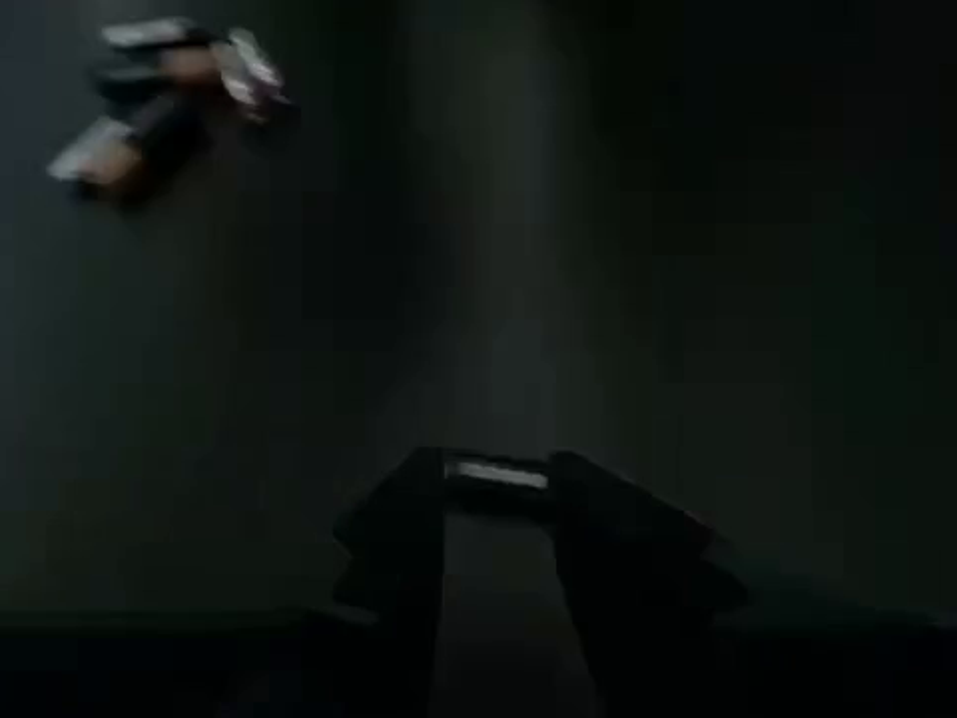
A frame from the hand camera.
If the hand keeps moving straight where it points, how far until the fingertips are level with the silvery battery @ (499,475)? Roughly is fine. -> 0.06 meters
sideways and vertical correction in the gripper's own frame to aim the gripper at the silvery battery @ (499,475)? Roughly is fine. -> right: 0.01 meters, down: 0.04 meters
